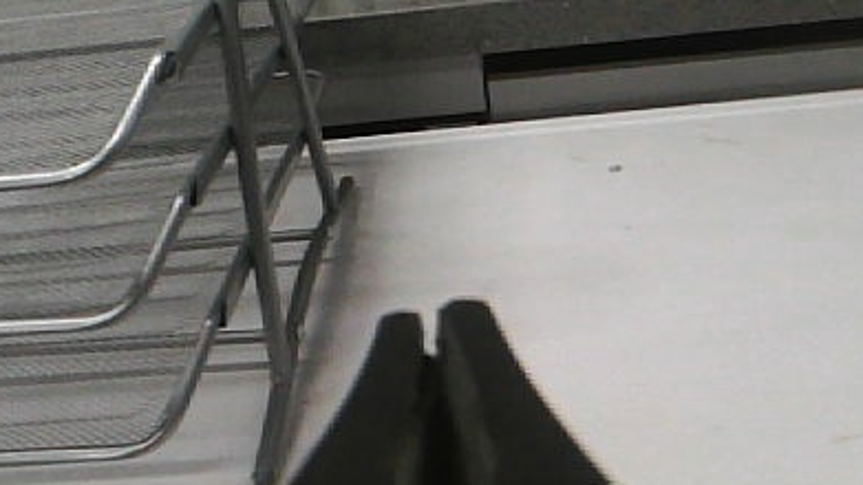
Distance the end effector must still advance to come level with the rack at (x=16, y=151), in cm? 29.9 centimeters
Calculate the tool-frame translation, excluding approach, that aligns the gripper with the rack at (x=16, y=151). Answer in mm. left: 167 millimeters, then down: 103 millimeters
